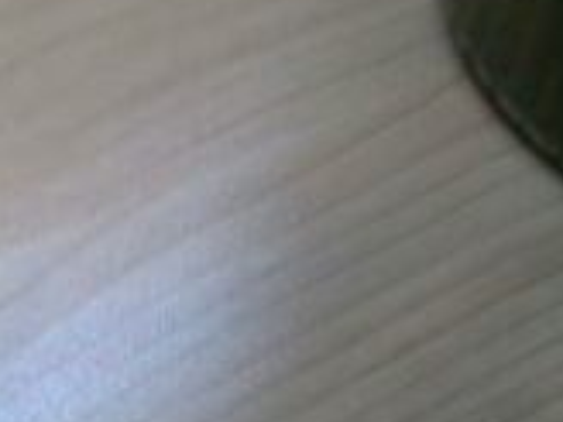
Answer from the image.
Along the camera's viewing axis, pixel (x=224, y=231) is 155 millimeters out.
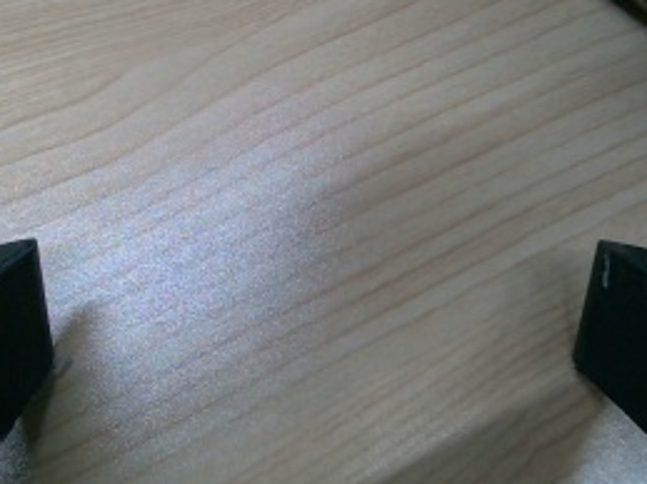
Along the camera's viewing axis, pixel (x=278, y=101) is 121 millimeters out.
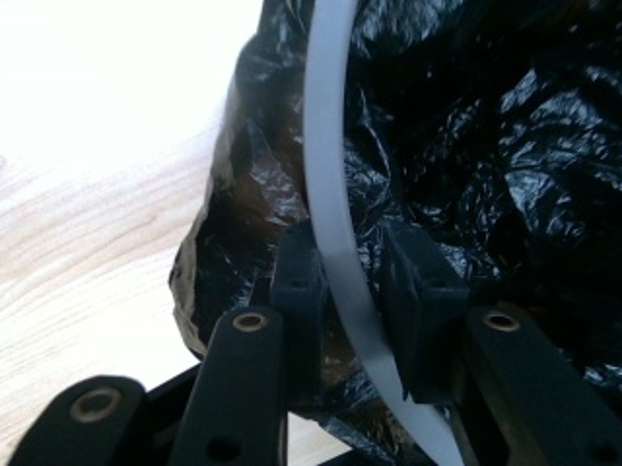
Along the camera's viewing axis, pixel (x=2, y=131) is 344 millimeters out.
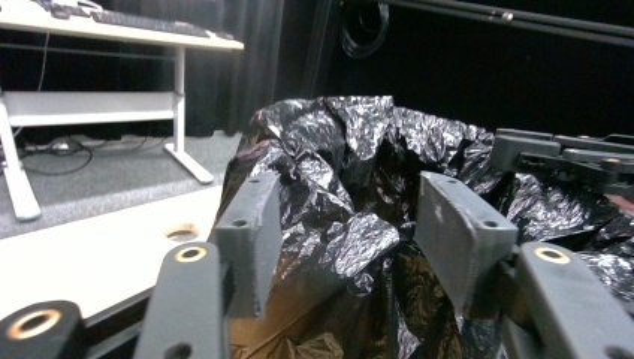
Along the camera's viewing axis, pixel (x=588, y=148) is 238 millimeters out.
